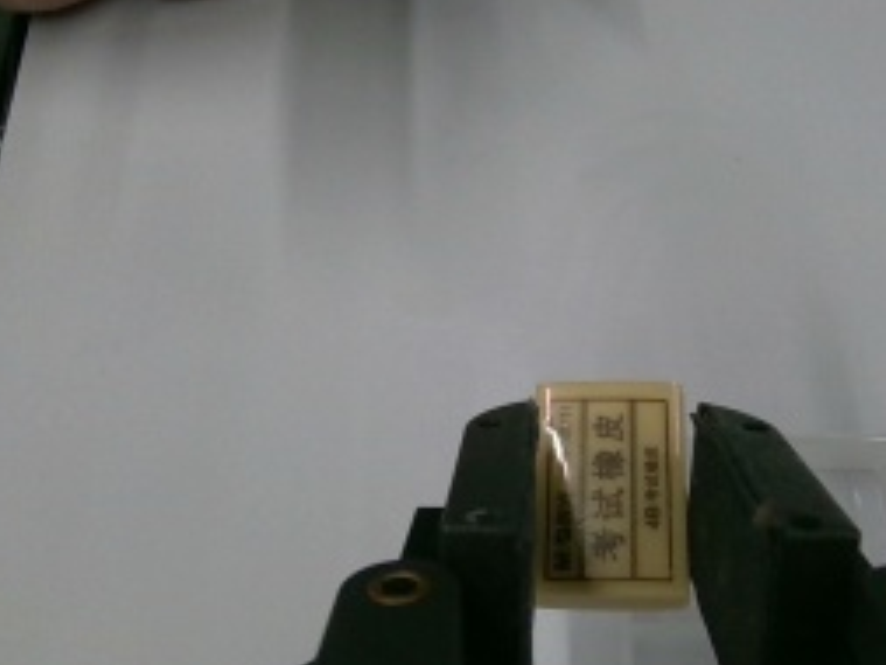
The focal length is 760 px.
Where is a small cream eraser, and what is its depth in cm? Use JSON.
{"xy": [607, 481], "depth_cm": 8.9}
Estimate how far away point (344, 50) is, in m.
0.250
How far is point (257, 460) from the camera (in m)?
0.195
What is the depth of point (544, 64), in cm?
24.7
